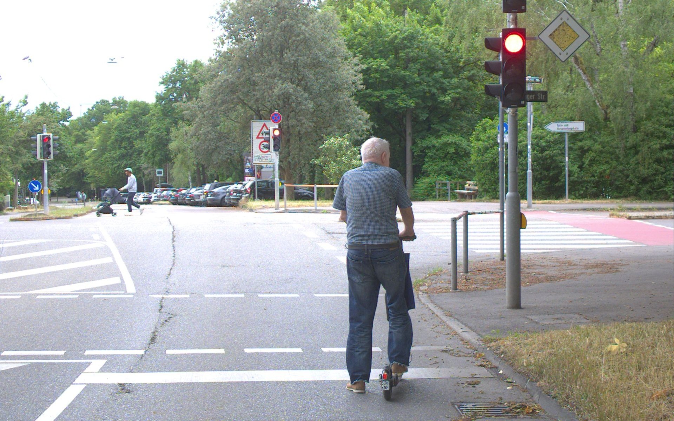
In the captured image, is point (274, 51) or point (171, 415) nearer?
point (171, 415)

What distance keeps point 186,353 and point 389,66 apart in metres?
51.7

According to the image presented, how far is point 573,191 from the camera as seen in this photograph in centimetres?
4562

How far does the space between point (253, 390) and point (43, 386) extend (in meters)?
1.58

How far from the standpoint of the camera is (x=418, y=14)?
61.9m

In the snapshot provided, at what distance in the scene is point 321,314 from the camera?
539 inches

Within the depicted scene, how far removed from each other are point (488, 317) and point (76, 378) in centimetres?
525

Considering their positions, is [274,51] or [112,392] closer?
[112,392]

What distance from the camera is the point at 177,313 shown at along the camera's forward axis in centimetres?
1372

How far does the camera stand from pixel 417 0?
235ft

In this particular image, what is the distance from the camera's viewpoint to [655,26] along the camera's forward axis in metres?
43.0

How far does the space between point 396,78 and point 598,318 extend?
49.6m

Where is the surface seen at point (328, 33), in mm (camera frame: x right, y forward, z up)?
(-253, 51877, 7422)

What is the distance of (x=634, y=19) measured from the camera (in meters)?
42.5

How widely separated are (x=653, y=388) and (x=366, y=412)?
1962mm

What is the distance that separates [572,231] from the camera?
2859 centimetres

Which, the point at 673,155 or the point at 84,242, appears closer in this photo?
the point at 84,242

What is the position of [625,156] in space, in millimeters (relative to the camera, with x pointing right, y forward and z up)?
(10767, 44578, 1841)

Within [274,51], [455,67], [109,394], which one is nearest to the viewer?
[109,394]

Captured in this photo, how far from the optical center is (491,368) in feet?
32.6

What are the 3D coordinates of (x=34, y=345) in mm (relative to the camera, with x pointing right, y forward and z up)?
(-2774, 11116, -1274)

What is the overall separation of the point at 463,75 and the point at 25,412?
56674 mm

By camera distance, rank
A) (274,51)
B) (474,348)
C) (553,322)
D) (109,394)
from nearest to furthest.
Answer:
1. (109,394)
2. (474,348)
3. (553,322)
4. (274,51)
